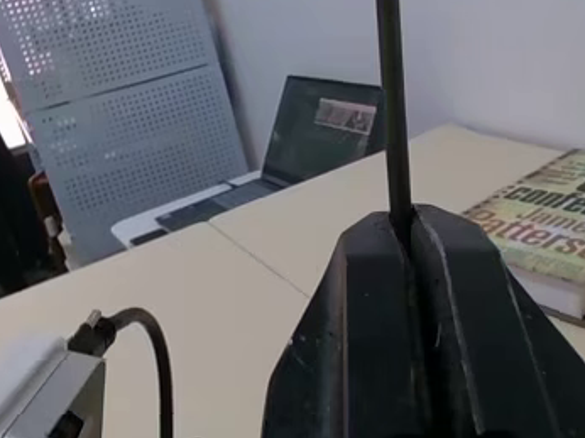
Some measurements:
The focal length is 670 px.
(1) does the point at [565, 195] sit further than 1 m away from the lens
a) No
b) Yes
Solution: a
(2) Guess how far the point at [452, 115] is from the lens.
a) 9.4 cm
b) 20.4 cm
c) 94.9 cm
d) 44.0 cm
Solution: c
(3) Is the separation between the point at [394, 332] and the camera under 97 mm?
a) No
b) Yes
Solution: b
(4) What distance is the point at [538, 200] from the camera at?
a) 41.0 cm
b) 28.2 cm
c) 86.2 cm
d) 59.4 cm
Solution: d
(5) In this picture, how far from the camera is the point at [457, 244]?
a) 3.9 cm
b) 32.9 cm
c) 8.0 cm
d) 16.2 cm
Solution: c
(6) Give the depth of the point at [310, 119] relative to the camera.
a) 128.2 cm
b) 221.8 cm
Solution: a
